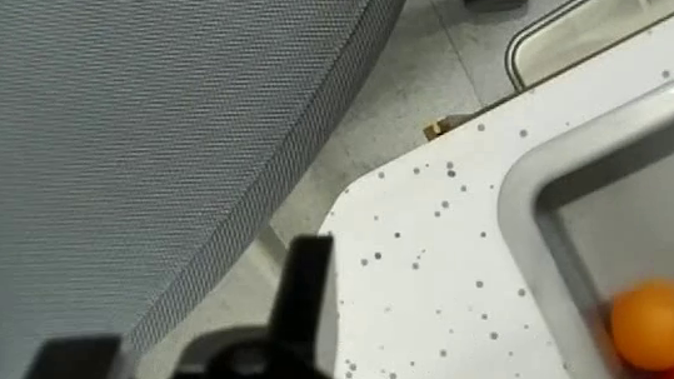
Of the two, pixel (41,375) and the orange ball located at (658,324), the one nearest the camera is pixel (41,375).
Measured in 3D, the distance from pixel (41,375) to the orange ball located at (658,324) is 32 centimetres.
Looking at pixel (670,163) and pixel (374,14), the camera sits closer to pixel (670,163).
